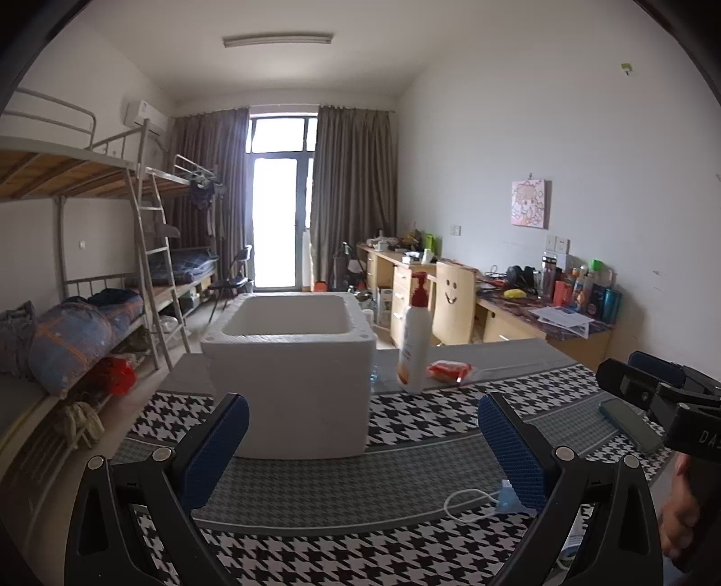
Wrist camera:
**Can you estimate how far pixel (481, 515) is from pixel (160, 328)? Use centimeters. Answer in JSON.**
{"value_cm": 183.4}

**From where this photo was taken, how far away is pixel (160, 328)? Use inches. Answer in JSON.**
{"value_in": 55.2}

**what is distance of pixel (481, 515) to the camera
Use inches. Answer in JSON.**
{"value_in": 8.3}

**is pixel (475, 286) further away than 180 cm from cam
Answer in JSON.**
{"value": false}

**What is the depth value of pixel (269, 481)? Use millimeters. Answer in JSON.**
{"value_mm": 252}

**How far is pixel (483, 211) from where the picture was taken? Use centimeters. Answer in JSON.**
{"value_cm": 180.9}

